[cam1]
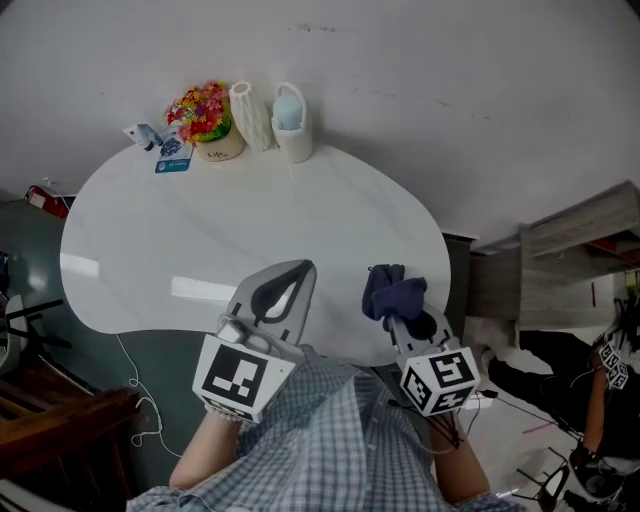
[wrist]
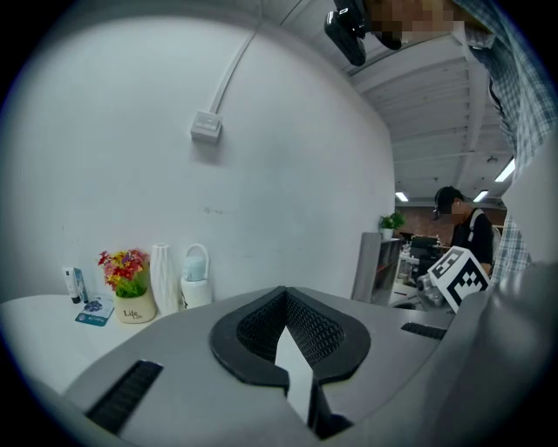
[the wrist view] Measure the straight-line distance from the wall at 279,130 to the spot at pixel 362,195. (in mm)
724

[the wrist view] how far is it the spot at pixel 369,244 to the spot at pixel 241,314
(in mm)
1022

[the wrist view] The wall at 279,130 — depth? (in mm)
487

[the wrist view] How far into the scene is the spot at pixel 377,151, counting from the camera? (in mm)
1037

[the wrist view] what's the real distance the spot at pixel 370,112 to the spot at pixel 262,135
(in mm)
1475

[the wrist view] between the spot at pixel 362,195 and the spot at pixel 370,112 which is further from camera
spot at pixel 370,112

